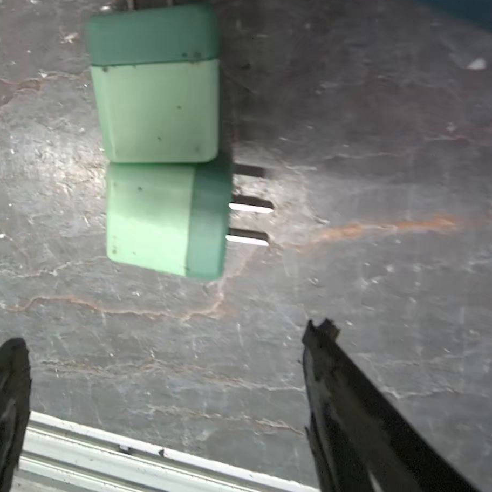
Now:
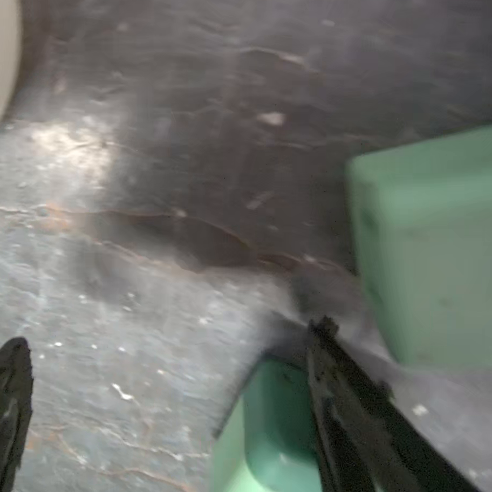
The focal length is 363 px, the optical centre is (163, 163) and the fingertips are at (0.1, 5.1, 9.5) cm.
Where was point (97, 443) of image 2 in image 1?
[4, 284]
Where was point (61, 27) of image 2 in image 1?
out of view
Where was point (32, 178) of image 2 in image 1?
out of view
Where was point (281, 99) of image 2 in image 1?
out of view
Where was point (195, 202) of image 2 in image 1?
out of view
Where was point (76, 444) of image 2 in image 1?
out of view
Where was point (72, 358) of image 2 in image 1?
out of view
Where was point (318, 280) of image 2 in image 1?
[55, 89]
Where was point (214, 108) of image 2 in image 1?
out of view
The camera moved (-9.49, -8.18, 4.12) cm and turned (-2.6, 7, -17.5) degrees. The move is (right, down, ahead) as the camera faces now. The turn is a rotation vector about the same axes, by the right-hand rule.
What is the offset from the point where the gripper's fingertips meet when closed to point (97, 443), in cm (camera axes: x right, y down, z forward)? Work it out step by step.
Match in image 1: (4, 284)
Lens distortion: small
With the camera's turn undone = (4, 284) rotated by (2.6, -7, 17.5) degrees = (-78, 211)
Parallax in y = 211 − 443 = -232 px
Pixels from centre = 211 − 163 = 48 px
Depth = (focal length × move down − pixels from centre × move ahead) / parallax = (363 × (-8.18) − 48 × 4.12) / (-232) = (-2969.34 − 197.76) / (-232) = -3167.1 / (-232) = 13.7 cm
Right of the camera ≈ -2.5 cm
Down from the camera ≈ 9.9 cm
From the fingertips = (right, down, depth) − fingertips = (-2.5, 9.9, 13.7) − (0.1, 5.1, 9.5) = (-2.6, 4.8, 4.2) cm
Would closing now pinch that exact spot? no
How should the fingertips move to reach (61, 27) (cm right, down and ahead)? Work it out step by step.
Match in image 1: out of view, so can't triangulate
Depth by eye ≈ 9.1 cm
Right of the camera ≈ -2.6 cm
Down from the camera ≈ -3.2 cm
From the fingertips = (right, down, depth) − fingertips = (-2.6, -3.2, 9.1) − (0.1, 5.1, 9.5) = (-2.7, -8.3, -0.4) cm
Would closing now pinch that exact spot? no
